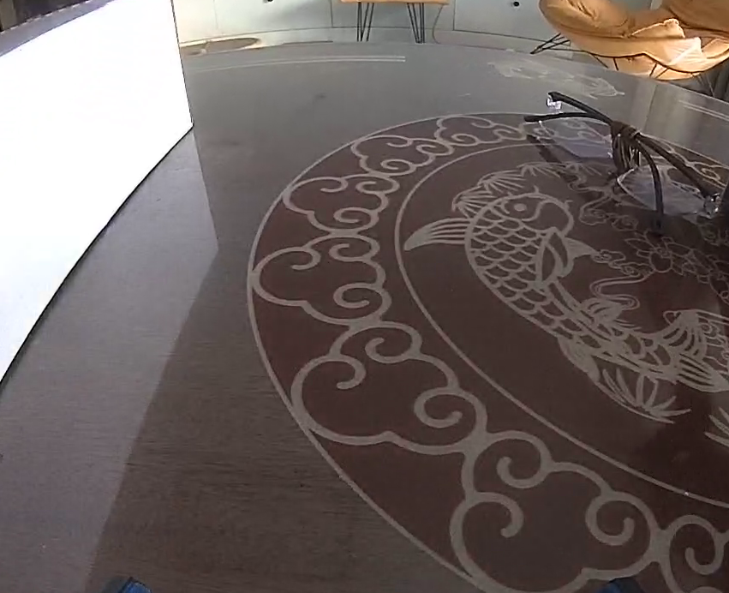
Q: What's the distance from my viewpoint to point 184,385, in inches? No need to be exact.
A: Approximately 6 in.
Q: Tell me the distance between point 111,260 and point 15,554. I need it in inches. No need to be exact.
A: ~5 in
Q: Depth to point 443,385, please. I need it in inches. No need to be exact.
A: Roughly 6 in from the viewpoint.
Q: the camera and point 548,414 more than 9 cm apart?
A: yes
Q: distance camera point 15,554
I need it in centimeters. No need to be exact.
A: 11 cm or so.
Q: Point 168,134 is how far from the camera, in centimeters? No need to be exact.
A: Looks like 29 cm.
